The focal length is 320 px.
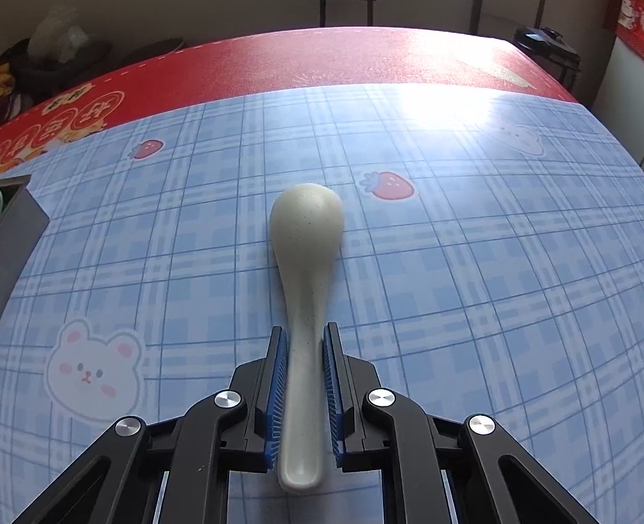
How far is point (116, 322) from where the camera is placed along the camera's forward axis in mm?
135

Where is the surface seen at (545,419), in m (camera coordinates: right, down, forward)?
(0.100, 0.069, 0.105)

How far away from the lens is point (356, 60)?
0.948 feet

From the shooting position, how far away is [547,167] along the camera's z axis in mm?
196

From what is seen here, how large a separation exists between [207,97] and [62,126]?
20.3 centimetres

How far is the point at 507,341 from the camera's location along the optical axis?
0.417 feet

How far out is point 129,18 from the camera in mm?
721

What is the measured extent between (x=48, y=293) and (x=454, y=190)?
0.835 feet

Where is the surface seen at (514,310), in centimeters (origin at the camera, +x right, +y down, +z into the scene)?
(9.4, 2.3, 13.5)

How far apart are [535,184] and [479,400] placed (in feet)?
0.51

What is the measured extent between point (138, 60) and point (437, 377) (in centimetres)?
111.8

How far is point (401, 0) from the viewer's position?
853 mm

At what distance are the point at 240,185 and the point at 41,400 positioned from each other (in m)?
0.17

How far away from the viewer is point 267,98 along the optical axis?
244 mm

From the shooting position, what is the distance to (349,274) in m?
0.15

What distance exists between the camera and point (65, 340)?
12.8cm

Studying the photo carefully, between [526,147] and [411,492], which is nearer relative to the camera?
[411,492]

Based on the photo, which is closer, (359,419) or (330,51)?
(359,419)

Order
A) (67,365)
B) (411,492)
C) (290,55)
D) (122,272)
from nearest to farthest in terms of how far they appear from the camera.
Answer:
(411,492)
(67,365)
(122,272)
(290,55)

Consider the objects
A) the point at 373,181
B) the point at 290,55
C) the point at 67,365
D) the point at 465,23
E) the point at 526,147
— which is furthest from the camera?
the point at 465,23

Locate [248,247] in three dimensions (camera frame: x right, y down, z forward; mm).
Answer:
(-36, -7, 158)

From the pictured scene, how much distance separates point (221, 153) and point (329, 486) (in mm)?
202

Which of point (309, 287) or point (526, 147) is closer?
point (309, 287)
